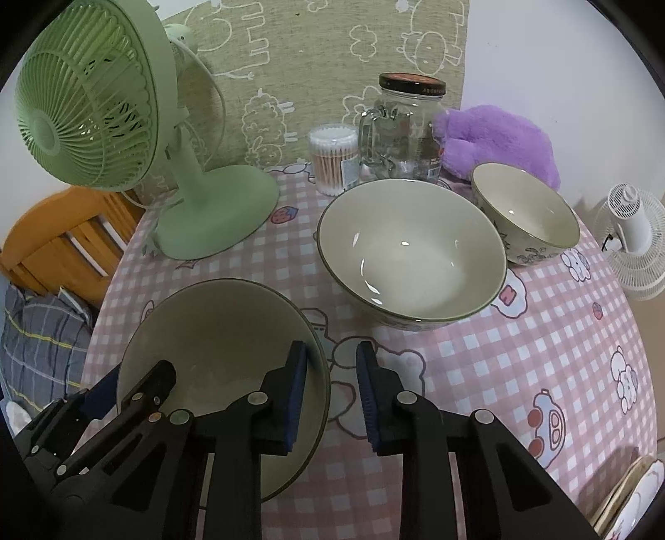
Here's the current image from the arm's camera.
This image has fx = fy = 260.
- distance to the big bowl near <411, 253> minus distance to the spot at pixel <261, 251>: -4.8cm
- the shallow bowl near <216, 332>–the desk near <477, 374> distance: 18.9cm
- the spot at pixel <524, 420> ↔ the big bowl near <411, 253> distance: 16.9cm
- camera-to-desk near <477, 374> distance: 16.4cm
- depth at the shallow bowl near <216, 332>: 15.1cm
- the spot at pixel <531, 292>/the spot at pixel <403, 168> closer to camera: the spot at pixel <531, 292>
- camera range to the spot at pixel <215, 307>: 14.9cm
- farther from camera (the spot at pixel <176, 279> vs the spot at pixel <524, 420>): the spot at pixel <176, 279>
